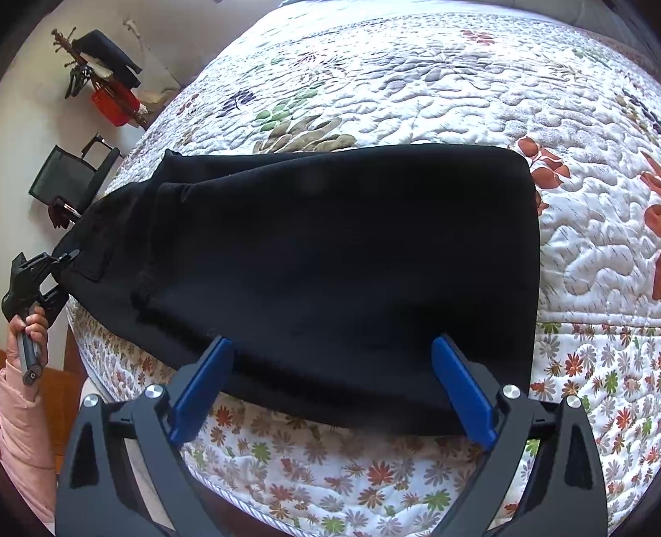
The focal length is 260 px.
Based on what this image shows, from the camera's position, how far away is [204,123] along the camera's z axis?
31.3cm

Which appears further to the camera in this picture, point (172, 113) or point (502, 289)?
point (172, 113)

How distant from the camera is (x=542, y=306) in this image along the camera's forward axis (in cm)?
10.1

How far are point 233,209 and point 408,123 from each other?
5.74 inches

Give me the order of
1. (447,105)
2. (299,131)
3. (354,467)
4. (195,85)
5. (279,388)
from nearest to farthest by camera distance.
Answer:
1. (354,467)
2. (279,388)
3. (447,105)
4. (299,131)
5. (195,85)

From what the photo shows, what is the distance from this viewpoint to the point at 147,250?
0.203m

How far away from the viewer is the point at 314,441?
11.2 cm

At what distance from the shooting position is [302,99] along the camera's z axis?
0.803ft

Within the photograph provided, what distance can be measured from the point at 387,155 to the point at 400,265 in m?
0.058

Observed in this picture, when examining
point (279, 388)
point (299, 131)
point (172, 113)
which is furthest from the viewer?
point (172, 113)

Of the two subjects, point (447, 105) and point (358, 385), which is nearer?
point (358, 385)

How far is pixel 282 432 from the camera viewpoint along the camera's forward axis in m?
0.119

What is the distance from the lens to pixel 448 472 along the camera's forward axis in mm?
84

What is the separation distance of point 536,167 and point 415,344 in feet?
0.455

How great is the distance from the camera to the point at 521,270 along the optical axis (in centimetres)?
9.9

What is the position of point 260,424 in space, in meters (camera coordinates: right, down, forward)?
(-0.040, 0.090, 0.124)

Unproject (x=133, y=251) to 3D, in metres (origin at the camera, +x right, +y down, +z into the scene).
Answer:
(-0.213, -0.019, 0.218)

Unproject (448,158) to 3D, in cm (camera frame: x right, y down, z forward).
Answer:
(5.9, -5.5, 11.0)

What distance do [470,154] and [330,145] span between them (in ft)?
0.381

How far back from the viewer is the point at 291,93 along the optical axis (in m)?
0.261

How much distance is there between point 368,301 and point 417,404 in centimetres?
5.6

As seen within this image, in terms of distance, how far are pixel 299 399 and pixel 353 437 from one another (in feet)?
0.114
